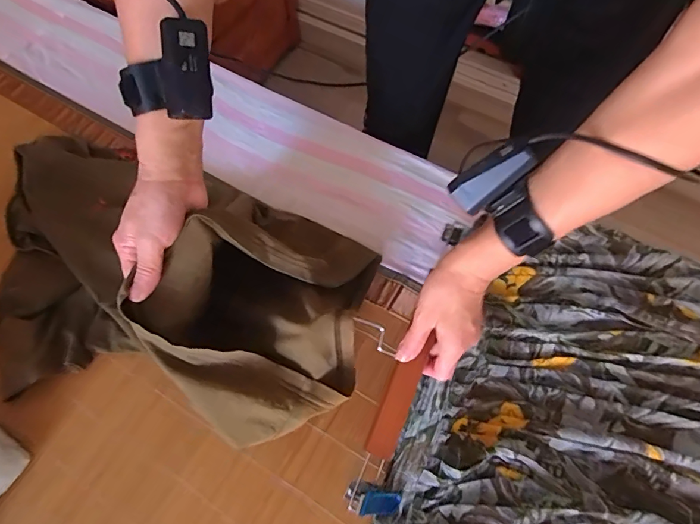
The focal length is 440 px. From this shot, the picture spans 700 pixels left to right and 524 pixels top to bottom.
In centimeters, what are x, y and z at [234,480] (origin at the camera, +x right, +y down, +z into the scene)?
(-13.0, 24.4, 49.2)

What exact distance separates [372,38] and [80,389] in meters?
0.597

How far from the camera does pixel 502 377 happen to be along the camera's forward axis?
535 mm

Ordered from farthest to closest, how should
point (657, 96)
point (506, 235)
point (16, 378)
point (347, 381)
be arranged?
1. point (16, 378)
2. point (347, 381)
3. point (506, 235)
4. point (657, 96)

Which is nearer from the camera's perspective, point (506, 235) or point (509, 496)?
point (506, 235)

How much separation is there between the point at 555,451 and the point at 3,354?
0.647 metres

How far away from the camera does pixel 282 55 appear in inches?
54.44

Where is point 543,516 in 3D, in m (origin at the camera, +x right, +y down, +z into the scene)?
(0.192, 0.255, 0.460)

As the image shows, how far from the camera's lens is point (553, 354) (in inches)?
21.41

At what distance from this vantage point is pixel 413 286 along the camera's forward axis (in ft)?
1.931

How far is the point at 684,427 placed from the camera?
51.0cm

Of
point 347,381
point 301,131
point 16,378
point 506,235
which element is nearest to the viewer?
point 506,235

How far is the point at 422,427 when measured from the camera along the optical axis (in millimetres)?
489

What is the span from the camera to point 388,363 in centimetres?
54.8

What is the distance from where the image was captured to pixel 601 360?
538 millimetres

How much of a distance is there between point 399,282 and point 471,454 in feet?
0.705

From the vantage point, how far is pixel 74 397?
521mm

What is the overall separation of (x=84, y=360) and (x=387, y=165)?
1.601 feet

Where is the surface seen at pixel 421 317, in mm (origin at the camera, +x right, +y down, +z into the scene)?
(68, 53, 431)

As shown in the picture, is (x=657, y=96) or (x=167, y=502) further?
(x=167, y=502)

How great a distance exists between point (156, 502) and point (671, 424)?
1.884 ft

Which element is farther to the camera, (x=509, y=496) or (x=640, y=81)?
(x=509, y=496)

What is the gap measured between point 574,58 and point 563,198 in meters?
0.278
